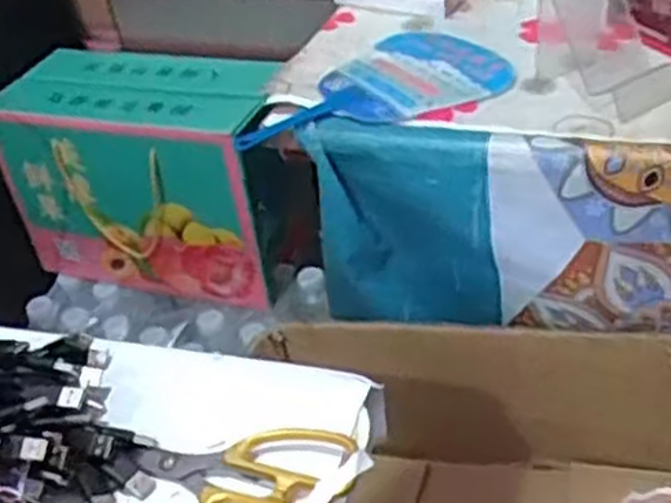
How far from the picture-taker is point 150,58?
42.97 inches

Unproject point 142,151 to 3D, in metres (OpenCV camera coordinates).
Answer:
(-0.205, -0.106, 0.975)

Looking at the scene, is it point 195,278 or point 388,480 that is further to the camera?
point 195,278

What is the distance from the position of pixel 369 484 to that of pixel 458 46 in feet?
1.480

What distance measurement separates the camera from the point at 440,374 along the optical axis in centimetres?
87.7

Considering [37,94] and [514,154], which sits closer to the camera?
[514,154]

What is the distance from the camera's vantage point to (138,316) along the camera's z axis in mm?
1086

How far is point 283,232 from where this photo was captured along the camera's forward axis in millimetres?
1062

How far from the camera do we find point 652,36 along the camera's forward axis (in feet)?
2.653

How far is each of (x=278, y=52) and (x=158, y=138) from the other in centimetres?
21.1

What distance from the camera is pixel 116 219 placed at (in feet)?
3.485

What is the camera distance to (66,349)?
585 mm

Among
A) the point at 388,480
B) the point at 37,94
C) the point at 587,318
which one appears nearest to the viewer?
the point at 587,318

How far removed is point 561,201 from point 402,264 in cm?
18.2

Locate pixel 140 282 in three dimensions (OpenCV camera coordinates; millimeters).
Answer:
(-241, 38, 1135)

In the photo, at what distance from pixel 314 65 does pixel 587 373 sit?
380 mm

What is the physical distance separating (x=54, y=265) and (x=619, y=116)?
73.7 cm

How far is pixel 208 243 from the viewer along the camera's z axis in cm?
103.3

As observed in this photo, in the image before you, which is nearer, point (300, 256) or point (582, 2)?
point (582, 2)

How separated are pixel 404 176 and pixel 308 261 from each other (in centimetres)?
35.7

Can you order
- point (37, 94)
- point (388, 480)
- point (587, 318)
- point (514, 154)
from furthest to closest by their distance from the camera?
point (37, 94)
point (388, 480)
point (587, 318)
point (514, 154)

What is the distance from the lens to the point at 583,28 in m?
0.829

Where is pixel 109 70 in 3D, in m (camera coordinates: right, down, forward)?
(-0.264, -0.211, 1.070)
